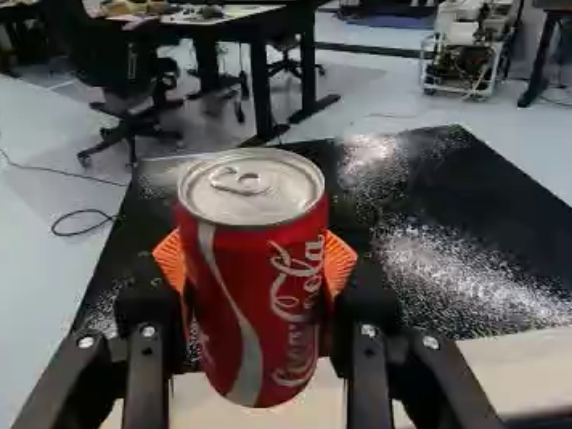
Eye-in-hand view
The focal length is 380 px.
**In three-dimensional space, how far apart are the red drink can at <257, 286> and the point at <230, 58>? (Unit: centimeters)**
roughly 437 cm

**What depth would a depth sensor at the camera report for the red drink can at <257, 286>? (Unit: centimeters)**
roughly 14 cm

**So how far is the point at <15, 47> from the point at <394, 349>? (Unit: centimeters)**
roughly 600 cm

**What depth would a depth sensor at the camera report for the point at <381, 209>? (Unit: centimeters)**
roughly 42 cm

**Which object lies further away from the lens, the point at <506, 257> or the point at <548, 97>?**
the point at <548, 97>

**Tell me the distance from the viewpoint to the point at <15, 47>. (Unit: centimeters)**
roughly 447 cm

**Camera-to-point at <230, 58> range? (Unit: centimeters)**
roughly 409 cm

